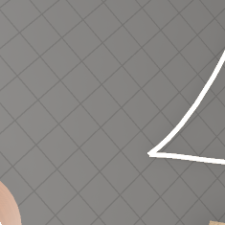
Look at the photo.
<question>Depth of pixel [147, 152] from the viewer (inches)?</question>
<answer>Estimated at 15.4 in.</answer>
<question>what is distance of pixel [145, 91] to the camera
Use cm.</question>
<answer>It's about 40.0 cm away.</answer>
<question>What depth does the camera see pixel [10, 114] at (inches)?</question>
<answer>Roughly 13.5 in.</answer>
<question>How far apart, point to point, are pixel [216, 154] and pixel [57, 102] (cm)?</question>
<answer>15.8 cm or so.</answer>
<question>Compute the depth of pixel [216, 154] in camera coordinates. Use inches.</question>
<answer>About 16.6 in from the camera.</answer>
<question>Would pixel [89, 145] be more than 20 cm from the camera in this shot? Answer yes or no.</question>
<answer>yes</answer>
